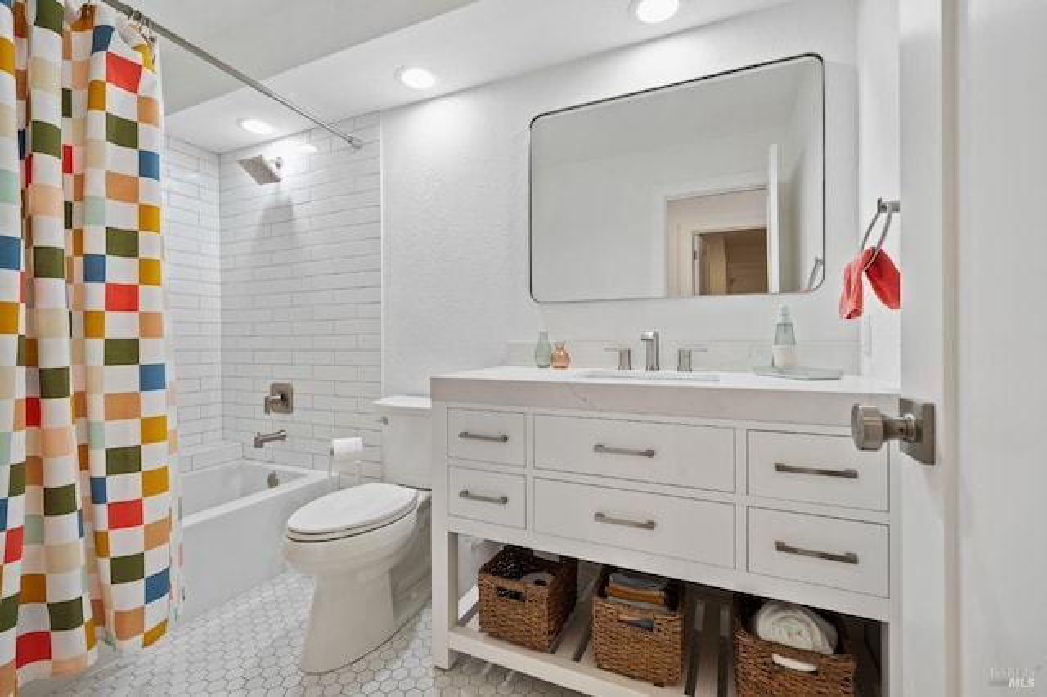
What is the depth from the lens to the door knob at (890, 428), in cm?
52.6
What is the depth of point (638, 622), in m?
1.29
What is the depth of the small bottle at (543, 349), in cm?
187.4
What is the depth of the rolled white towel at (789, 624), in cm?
119.4
